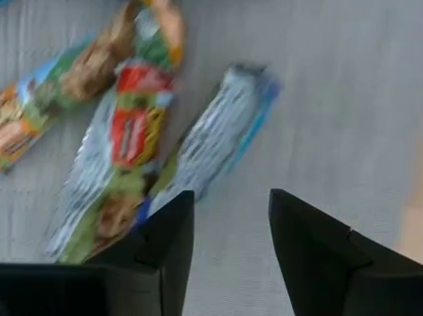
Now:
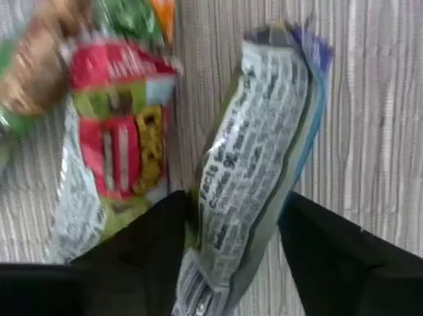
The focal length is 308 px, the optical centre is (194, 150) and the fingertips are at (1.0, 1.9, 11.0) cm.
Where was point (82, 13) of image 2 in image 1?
[126, 47]
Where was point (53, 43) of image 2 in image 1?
[105, 60]
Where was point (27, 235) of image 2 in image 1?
[44, 186]
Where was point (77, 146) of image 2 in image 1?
[107, 126]
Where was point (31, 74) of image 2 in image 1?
[86, 76]
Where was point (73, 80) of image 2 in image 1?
[115, 85]
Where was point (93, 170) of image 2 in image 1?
[112, 144]
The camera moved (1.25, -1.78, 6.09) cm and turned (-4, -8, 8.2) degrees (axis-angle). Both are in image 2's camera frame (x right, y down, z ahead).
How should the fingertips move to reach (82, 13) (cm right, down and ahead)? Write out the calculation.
Same point in image 1: (126, 47)
Lens distortion: small
With the camera's turn undone = (126, 47) rotated by (4, 8, -8.2) degrees = (153, 33)
Disparity in x = 153 - 82 = 71 px
Pixels from centre = 153 - 194 = -41 px
Depth = (focal length * move right - pixels from centre * move ahead) / disparity = (308 * 1.25 - (-41) * 6.09) / 71 = (385 - (-249.69)) / 71 = 634.69 / 71 = 8.9 cm
Right of the camera = (x - centre x) * depth / focal length = (82 - 194) * 8.9 / 308 = -3.2 cm
Down from the camera = (y - centre y) * depth / focal length = (13 - 150) * 8.9 / 308 = -4.0 cm
From the fingertips = (right, down, depth) - fingertips = (-3.2, -4.0, 8.9) - (1.0, 1.9, 11.0) = (-4.2, -5.9, -2.1) cm
If I closed now, would that point be between the fingertips? no
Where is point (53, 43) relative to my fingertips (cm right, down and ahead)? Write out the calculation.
Same point in image 1: (105, 60)
Lens distortion: small
With the camera's turn undone = (105, 60) rotated by (4, 8, -8.2) degrees = (135, 50)
Disparity in x = 135 - 53 = 82 px
Pixels from centre = 135 - 194 = -59 px
Depth = (focal length * move right - pixels from centre * move ahead) / disparity = (308 * 1.25 - (-59) * 6.09) / 82 = (385 - (-359.31)) / 82 = 744.31 / 82 = 9.1 cm
Right of the camera = (x - centre x) * depth / focal length = (53 - 194) * 9.1 / 308 = -4.2 cm
Down from the camera = (y - centre y) * depth / focal length = (43 - 150) * 9.1 / 308 = -3.2 cm
From the fingertips = (right, down, depth) - fingertips = (-4.2, -3.2, 9.1) - (1.0, 1.9, 11.0) = (-5.2, -5.1, -1.9) cm
If I closed now, would that point be between the fingertips? no
